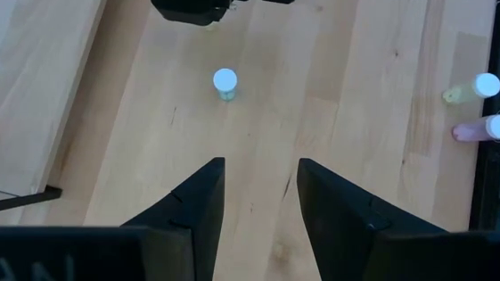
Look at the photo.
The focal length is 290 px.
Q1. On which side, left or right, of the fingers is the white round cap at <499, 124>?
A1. Right

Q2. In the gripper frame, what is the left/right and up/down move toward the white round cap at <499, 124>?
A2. 28.1 cm to the right; 5.3 cm down

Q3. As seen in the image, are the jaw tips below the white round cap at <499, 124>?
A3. Yes

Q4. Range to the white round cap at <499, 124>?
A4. About 31.6 cm

